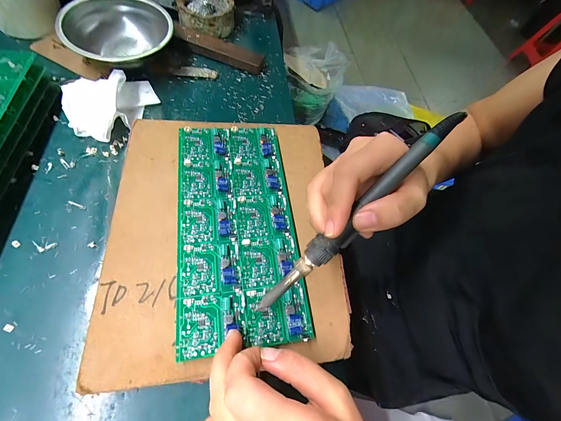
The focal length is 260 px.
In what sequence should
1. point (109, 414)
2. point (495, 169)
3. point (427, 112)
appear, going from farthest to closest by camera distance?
point (427, 112)
point (495, 169)
point (109, 414)

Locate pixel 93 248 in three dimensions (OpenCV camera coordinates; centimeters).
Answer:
(-17.3, 3.5, 24.1)

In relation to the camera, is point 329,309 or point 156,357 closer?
point 156,357

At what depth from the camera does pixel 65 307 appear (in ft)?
0.719

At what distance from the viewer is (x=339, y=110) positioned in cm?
89.1

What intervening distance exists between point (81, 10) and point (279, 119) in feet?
0.925

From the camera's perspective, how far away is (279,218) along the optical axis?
0.249 m

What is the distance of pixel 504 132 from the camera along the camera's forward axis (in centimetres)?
26.3

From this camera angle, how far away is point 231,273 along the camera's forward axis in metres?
0.219

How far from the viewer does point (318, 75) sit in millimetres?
883

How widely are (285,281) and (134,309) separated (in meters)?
0.126

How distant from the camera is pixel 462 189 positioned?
260 mm

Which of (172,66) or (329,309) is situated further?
(172,66)

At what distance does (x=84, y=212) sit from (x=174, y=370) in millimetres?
174

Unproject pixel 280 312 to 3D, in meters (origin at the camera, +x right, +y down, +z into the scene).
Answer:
(0.000, 0.085, 0.217)

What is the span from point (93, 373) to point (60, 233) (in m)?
0.130

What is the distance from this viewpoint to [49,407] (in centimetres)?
18.9

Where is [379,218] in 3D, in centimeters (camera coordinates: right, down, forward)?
(6.5, 0.5, 17.3)

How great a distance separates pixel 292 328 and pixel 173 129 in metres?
0.244

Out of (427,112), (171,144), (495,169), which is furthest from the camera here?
(427,112)

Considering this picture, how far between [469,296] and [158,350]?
0.944ft

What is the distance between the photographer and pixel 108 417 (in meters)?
0.193

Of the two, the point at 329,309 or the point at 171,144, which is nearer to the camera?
the point at 329,309
